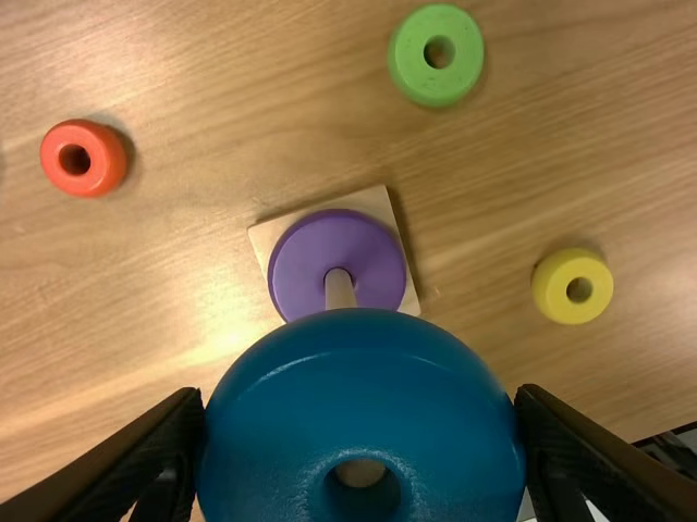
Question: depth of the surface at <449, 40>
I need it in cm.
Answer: Approximately 22.8 centimeters.

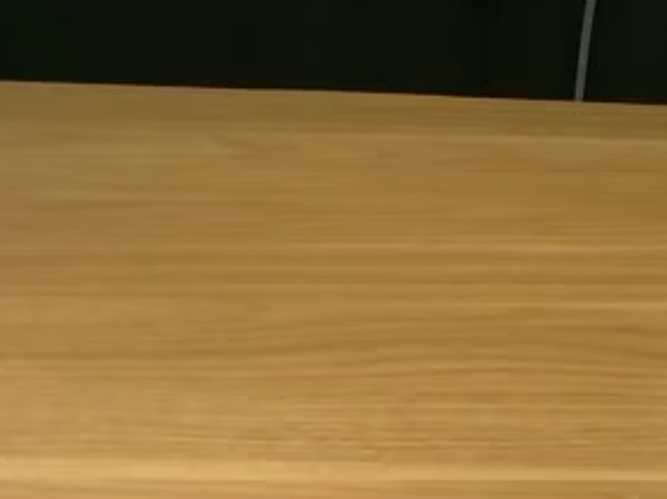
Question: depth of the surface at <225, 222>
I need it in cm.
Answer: Approximately 46.0 centimeters.

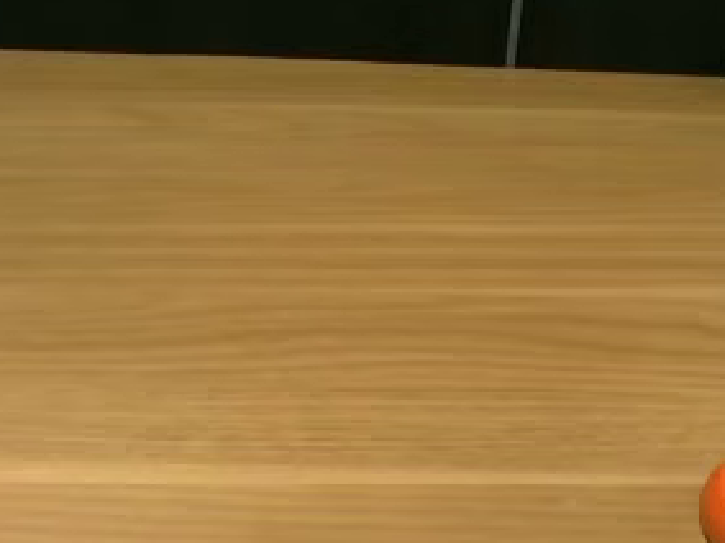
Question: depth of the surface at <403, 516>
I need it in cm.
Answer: Approximately 29.5 centimeters.

